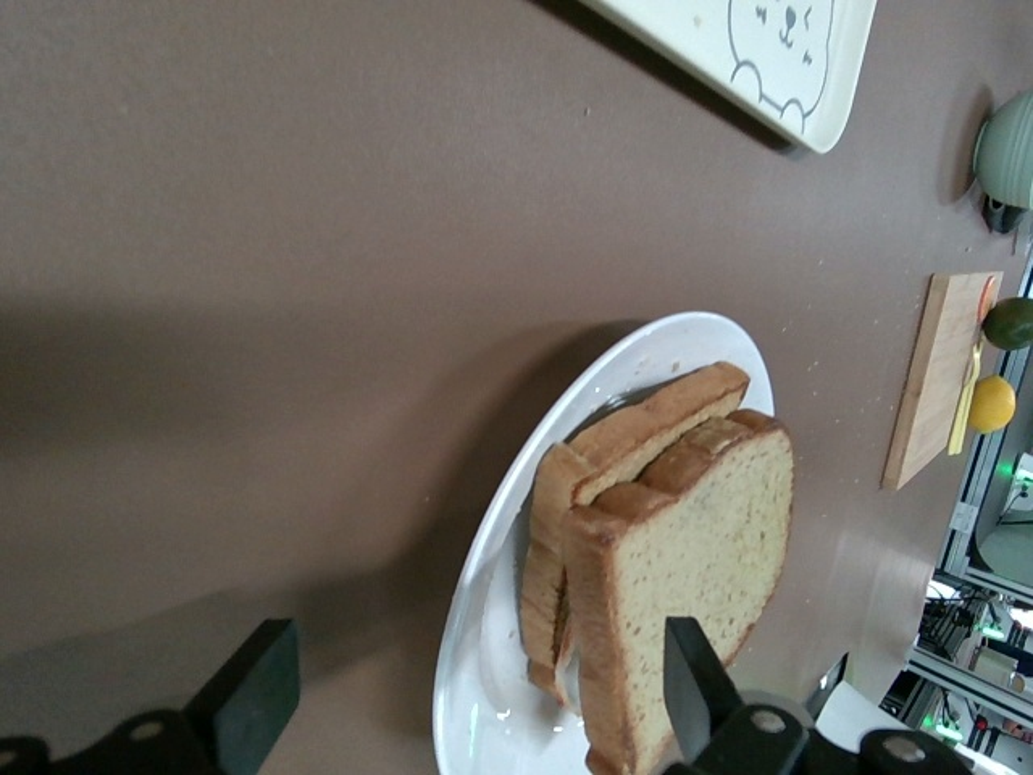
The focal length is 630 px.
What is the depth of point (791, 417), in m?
0.434
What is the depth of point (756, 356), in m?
0.278
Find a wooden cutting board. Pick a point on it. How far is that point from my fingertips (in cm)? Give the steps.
Where the fingertips would meet: pixel (482, 630), depth ≈ 16.4 cm
Wooden cutting board: pixel (948, 330), depth ≈ 68.2 cm
Forward = object depth - fingertip depth = 68.2 - 16.4 = 51.8 cm
Right of the fingertips ≈ 48.0 cm
Down from the fingertips ≈ -13.3 cm
Straight-line distance = sqrt(forward^2 + right^2 + down^2) = sqrt(51.8^2 + 48.0^2 + (-13.3)^2) = 71.9 cm
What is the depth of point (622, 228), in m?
0.244
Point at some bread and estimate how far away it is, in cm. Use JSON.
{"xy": [686, 540], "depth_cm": 22.5}
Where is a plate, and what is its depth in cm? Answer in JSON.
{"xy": [501, 725], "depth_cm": 24.7}
